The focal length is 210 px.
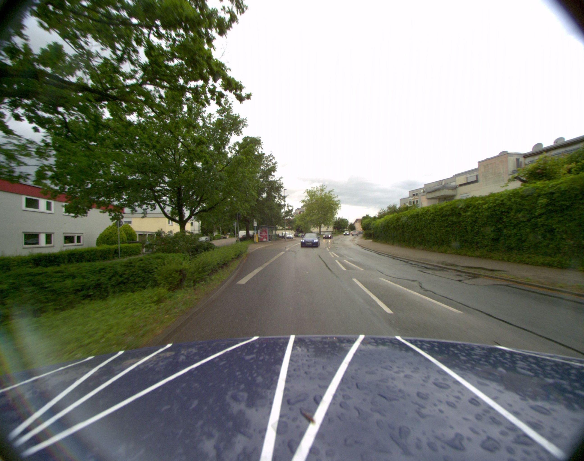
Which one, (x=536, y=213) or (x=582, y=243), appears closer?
(x=582, y=243)

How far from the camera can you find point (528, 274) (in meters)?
7.06

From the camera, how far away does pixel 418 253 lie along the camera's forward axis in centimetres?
1363

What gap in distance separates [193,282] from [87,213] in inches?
329

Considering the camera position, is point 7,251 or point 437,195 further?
point 437,195

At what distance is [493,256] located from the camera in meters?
9.73

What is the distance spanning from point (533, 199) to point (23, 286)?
15107 mm

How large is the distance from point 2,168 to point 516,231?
14996 millimetres

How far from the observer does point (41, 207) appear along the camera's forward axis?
15.6 metres

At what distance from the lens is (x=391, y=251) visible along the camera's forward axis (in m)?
15.4

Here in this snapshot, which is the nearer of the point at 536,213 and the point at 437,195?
the point at 536,213

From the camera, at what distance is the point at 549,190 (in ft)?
24.1

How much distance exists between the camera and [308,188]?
74.3 metres

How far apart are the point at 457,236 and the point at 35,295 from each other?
1652cm

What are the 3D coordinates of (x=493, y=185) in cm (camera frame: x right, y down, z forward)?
(2186, -520, 2242)

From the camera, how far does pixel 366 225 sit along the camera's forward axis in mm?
42049

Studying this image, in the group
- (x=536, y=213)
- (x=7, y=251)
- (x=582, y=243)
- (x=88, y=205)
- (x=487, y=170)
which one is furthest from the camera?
(x=487, y=170)

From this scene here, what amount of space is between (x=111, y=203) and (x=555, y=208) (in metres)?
21.4

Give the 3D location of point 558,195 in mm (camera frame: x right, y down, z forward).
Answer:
(9127, -1270, 7054)

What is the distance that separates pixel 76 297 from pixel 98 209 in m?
10.5

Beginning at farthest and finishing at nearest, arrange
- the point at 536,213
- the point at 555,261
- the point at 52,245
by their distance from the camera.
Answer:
1. the point at 52,245
2. the point at 536,213
3. the point at 555,261

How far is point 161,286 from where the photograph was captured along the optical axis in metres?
4.24

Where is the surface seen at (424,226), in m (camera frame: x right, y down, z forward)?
(9.44, -0.46, 14.71)
